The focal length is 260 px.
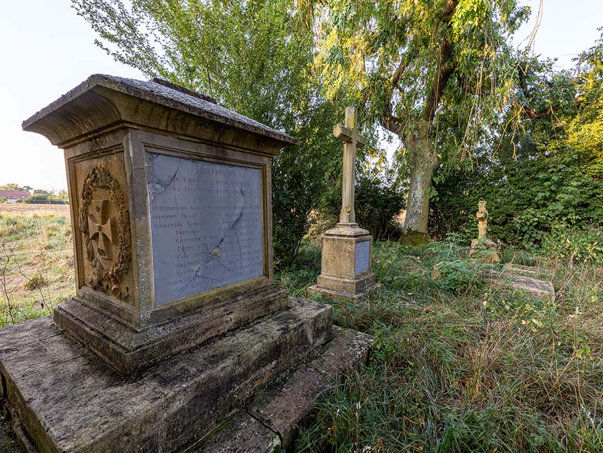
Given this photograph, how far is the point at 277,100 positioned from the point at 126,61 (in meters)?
3.09

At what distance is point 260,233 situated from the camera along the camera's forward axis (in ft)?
7.40

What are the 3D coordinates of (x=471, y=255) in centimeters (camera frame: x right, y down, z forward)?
(341, 58, 527)

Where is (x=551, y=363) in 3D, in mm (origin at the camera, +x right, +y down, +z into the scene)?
(1774, 969, 1868)

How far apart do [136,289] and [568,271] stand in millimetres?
5884

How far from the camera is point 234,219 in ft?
6.54

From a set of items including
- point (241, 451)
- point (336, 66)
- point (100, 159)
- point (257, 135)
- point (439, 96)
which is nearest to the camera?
point (241, 451)

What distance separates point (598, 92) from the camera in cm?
620

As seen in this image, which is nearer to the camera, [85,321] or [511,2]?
[85,321]

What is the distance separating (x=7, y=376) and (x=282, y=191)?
386cm

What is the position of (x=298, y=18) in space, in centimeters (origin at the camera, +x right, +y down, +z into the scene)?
(-7, -476, 606)

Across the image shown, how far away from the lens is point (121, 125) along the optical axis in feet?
4.53

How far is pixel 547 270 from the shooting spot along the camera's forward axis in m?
4.47

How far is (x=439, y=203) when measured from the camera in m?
7.84

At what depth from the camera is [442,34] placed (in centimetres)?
575

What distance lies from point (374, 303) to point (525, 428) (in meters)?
1.85

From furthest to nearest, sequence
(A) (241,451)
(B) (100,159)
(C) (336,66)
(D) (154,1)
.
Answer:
1. (C) (336,66)
2. (D) (154,1)
3. (B) (100,159)
4. (A) (241,451)

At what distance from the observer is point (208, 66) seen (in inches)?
185

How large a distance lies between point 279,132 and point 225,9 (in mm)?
3922

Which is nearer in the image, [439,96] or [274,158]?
[274,158]

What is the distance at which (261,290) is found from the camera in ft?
7.06

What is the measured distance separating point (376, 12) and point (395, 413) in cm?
686

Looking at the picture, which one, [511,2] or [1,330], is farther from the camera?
[511,2]
